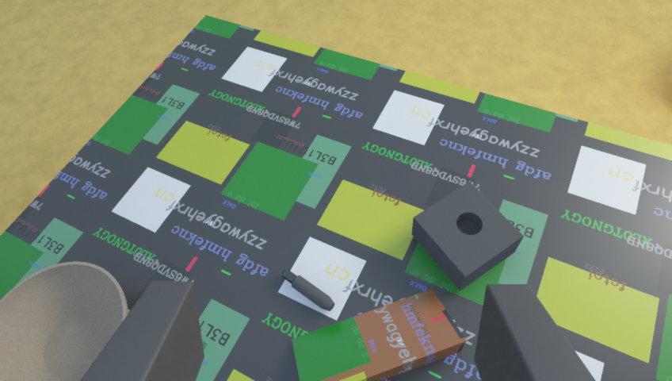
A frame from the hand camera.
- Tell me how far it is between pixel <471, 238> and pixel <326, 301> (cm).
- about 13.1 centimetres
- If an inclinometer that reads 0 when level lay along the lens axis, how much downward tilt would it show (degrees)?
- about 58°
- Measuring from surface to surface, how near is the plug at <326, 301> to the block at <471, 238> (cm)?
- about 9.4 centimetres
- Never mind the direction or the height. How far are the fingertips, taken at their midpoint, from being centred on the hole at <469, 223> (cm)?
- about 17.5 centimetres
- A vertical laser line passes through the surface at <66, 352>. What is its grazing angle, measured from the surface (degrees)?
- about 90°
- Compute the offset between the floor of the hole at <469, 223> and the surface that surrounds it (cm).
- about 1.3 centimetres
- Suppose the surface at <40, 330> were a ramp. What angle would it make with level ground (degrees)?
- about 36°
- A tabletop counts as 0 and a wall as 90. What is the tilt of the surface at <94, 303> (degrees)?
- about 36°
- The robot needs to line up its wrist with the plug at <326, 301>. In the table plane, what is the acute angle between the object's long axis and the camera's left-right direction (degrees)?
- about 37°
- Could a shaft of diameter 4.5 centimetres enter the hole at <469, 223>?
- no
